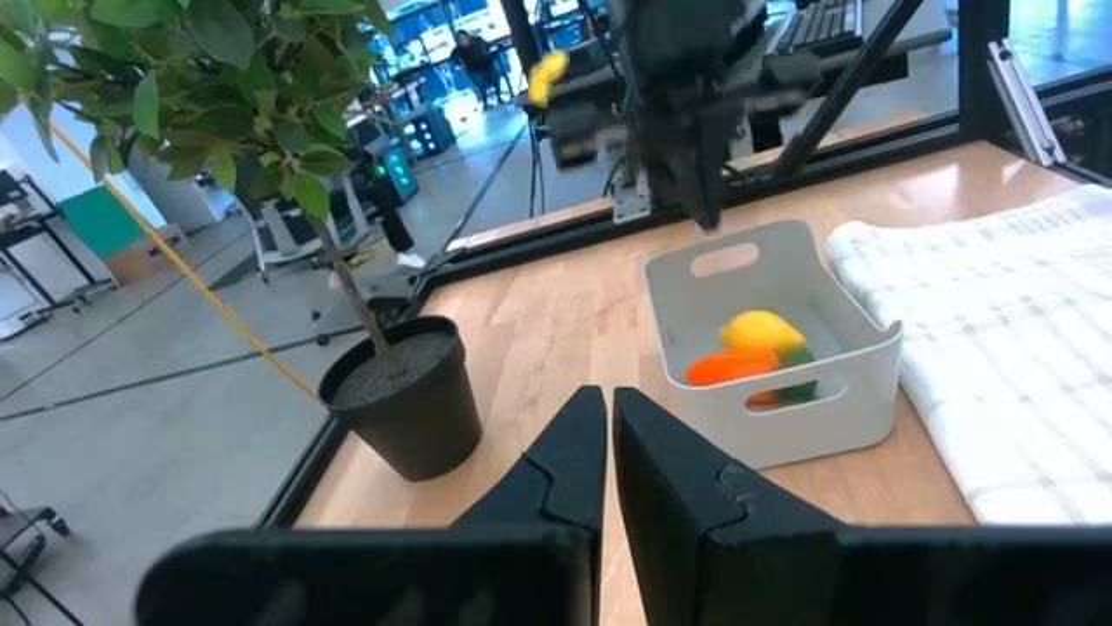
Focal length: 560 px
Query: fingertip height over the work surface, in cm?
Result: around 22.7 cm
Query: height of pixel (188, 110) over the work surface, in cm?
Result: around 31.2 cm
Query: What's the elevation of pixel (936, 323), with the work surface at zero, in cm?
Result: around 2.1 cm
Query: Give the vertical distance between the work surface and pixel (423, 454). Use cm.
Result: around 3.4 cm
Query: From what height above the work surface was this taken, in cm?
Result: around 29.8 cm
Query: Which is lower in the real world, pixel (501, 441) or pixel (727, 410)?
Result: pixel (501, 441)
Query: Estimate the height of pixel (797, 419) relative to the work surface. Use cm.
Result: around 4.6 cm
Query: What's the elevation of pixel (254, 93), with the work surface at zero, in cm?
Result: around 30.7 cm
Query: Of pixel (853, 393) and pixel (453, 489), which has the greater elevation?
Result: pixel (853, 393)
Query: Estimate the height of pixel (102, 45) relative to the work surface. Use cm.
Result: around 35.7 cm
